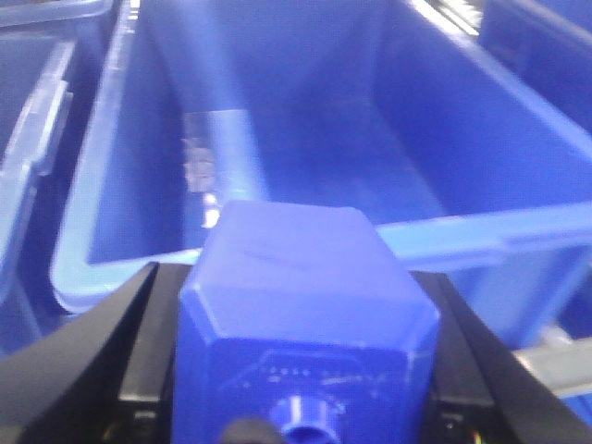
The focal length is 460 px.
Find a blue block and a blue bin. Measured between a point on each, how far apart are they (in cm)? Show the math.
Blue block: pixel (307, 327), depth ≈ 7.0 cm
Blue bin: pixel (363, 105), depth ≈ 70.1 cm
Offset in the image plane ≈ 20.3 cm
Depth offset = 70.1 − 7.0 = 63.1 cm
Distance = √(offset in the image plane² + depth offset²) = √(20.3² + 63.1²) = 66.3 cm
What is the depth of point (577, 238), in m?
0.279
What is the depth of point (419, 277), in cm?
11.0
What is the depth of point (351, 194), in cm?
53.9
